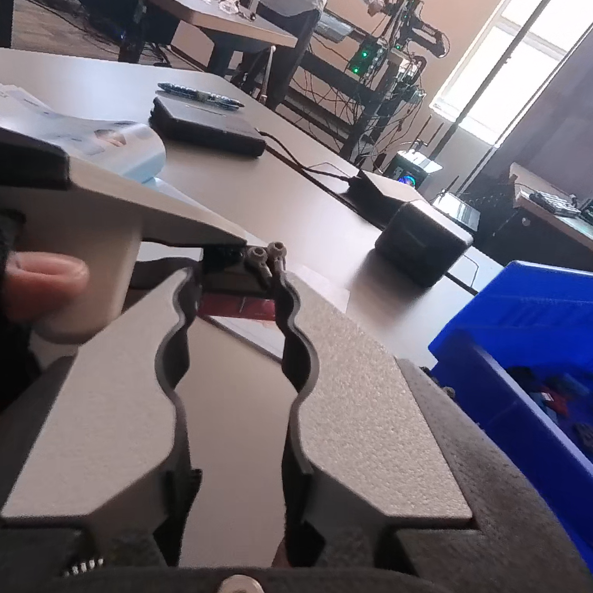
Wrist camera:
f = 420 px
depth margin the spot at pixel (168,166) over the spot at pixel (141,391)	310 millimeters.
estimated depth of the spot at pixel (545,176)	3325 millimeters.
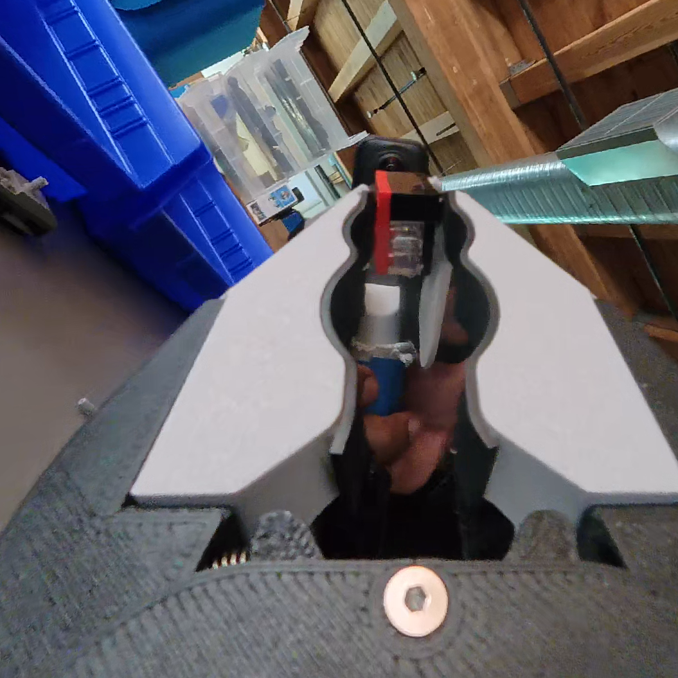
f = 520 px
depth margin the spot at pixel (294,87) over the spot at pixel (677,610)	1718 millimeters.
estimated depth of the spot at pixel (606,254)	4074 millimeters.
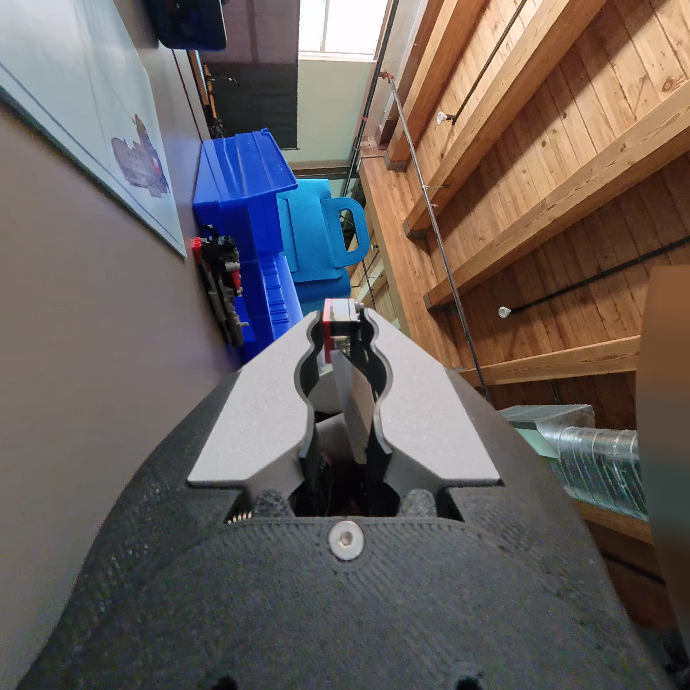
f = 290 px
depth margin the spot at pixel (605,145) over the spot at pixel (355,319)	1977 millimeters.
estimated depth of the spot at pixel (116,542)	54 millimeters.
